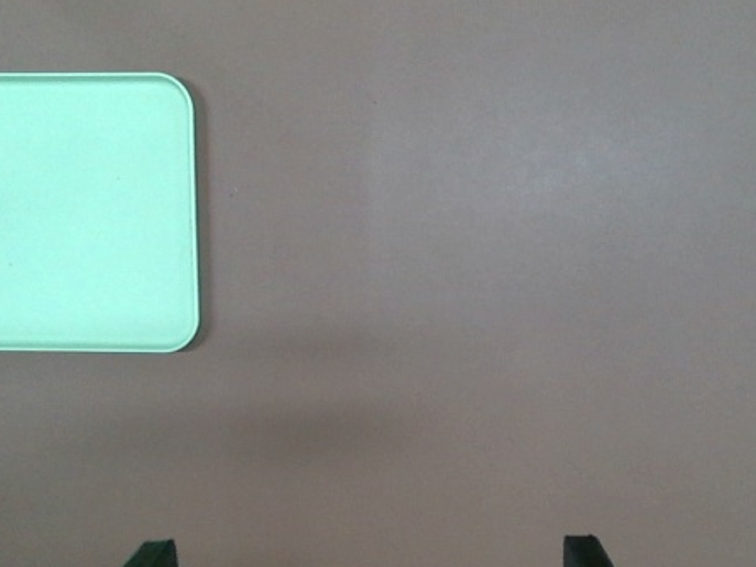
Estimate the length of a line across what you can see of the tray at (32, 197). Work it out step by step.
Actual span ≈ 26.6 cm
Edge pixels: (34, 75), (34, 349)
Apparent span = 349 - 75 = 274 px
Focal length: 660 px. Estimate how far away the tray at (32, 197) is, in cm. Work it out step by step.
Distance = focal length × actual span / apparent span = 660 × 26.6 / 274 = 64.1 cm
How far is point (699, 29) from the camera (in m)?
0.60
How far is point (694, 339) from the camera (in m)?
0.63
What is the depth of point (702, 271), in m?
0.62
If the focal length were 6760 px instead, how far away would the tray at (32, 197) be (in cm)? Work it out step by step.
Distance = focal length × actual span / apparent span = 6760 × 26.6 / 274 = 656.3 cm
